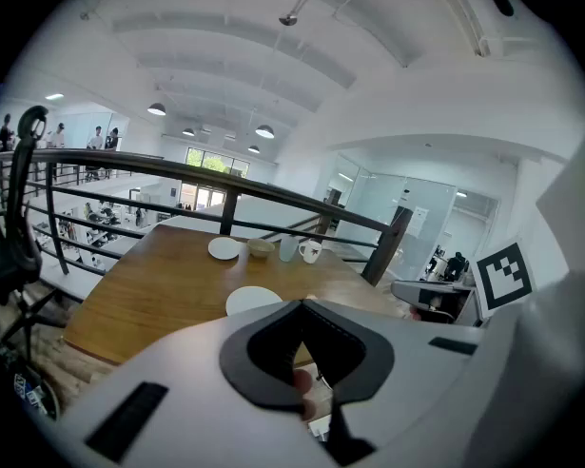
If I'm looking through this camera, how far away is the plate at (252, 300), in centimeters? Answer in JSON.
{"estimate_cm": 37}
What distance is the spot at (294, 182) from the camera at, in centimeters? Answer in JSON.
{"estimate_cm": 408}
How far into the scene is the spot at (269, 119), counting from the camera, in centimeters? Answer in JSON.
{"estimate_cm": 353}
